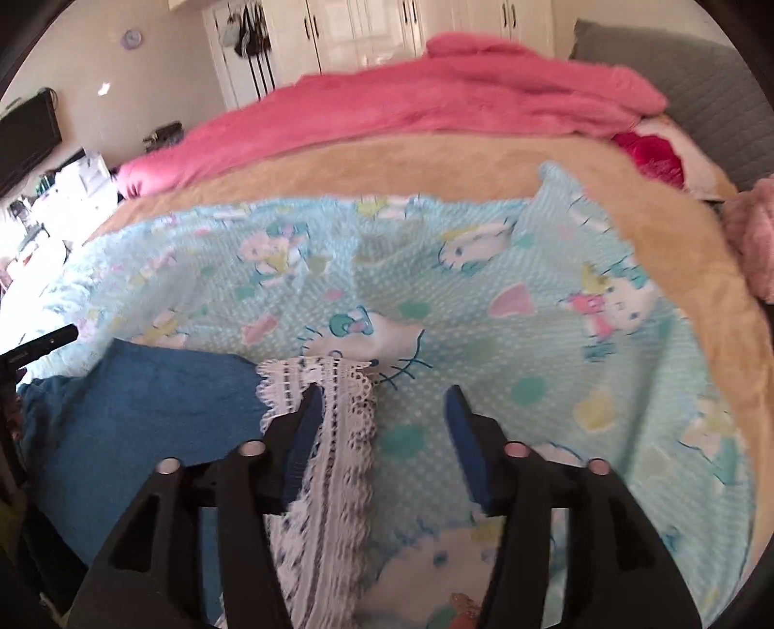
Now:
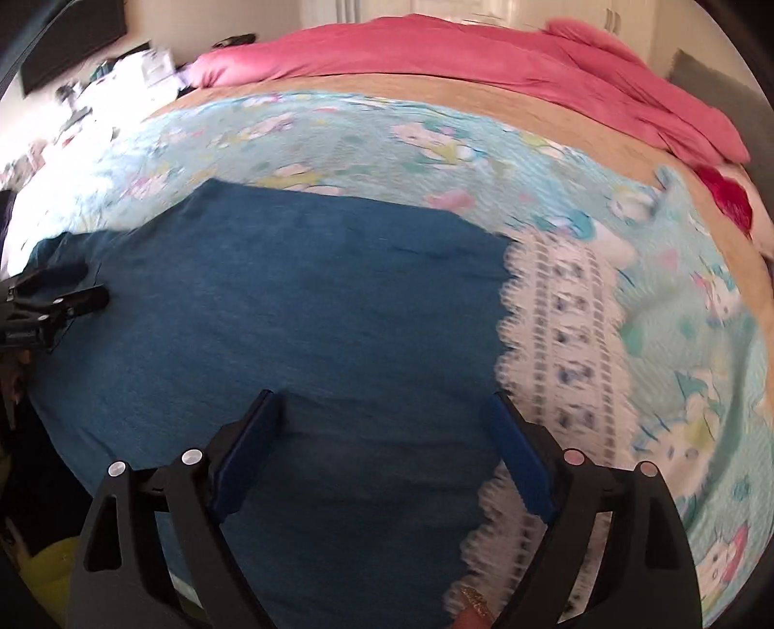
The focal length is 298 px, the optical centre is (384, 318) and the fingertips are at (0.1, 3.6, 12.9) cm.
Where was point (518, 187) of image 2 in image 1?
[330, 282]
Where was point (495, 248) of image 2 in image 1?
[257, 384]
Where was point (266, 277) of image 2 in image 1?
[139, 424]
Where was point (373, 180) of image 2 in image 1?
[208, 320]
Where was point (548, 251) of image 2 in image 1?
[293, 379]
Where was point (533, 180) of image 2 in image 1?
[348, 266]
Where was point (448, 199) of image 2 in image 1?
[259, 324]
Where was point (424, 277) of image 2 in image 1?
[211, 419]
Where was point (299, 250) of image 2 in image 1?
[154, 402]
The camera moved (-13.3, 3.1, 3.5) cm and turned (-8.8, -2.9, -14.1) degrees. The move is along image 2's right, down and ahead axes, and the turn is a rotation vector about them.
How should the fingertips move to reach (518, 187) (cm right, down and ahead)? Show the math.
Match in image 1: (330, 282)
Lens distortion: too large to triangulate
Depth by eye ≈ 20.9 cm
Right of the camera ≈ 11.0 cm
Down from the camera ≈ -10.7 cm
Offset = (right, down, depth) − fingertips = (11.0, -10.7, 20.9) − (0.1, 3.6, 12.9) = (10.9, -14.3, 8.0) cm
Would the fingertips close on that exact spot? no
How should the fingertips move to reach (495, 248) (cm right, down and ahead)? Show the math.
Match in image 1: (257, 384)
Lens distortion: too large to triangulate
Depth by eye ≈ 14.4 cm
Right of the camera ≈ 5.8 cm
Down from the camera ≈ -3.6 cm
Offset = (right, down, depth) − fingertips = (5.8, -3.6, 14.4) − (0.1, 3.6, 12.9) = (5.7, -7.2, 1.5) cm
Would the fingertips close on that exact spot? no
